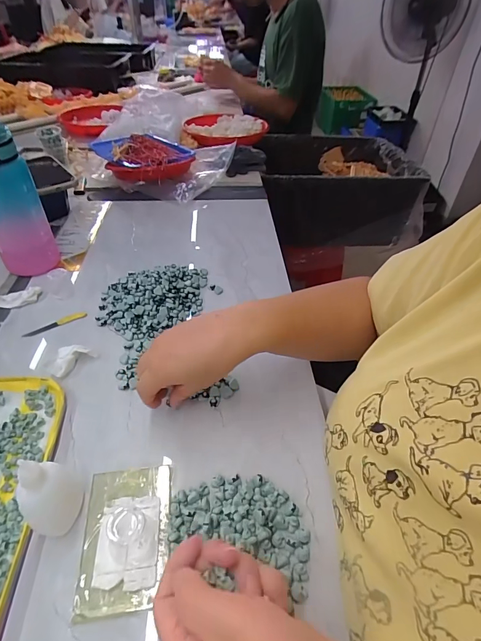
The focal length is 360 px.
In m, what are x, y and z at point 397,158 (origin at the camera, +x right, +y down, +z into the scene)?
(0.534, -0.551, 1.224)

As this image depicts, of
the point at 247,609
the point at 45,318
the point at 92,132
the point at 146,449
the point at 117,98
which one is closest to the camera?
the point at 247,609

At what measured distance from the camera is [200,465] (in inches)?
13.69

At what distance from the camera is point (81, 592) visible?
269 millimetres

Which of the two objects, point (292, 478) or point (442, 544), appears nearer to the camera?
point (442, 544)

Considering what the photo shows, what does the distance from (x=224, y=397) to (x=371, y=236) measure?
97.4 cm

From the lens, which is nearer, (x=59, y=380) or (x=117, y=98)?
(x=59, y=380)

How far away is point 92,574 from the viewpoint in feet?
0.905

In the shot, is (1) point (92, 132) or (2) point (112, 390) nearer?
(2) point (112, 390)

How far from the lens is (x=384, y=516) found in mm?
225

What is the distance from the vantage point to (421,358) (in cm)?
24.3

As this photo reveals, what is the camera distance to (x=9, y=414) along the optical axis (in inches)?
14.75

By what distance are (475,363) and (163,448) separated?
0.278 meters

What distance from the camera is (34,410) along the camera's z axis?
1.248 feet

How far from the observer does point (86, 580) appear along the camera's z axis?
27.4cm

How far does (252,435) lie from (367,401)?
0.148m

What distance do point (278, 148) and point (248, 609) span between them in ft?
4.569

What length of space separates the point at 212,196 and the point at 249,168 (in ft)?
0.581

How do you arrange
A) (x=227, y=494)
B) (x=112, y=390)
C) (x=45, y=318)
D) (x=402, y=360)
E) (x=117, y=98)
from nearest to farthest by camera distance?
(x=402, y=360), (x=227, y=494), (x=112, y=390), (x=45, y=318), (x=117, y=98)

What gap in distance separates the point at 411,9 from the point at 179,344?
2572 millimetres

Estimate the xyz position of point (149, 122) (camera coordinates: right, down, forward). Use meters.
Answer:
(-0.256, -0.558, 1.016)

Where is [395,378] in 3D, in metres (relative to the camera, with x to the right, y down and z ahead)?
(0.109, 0.041, 0.252)

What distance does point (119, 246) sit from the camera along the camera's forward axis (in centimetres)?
63.8
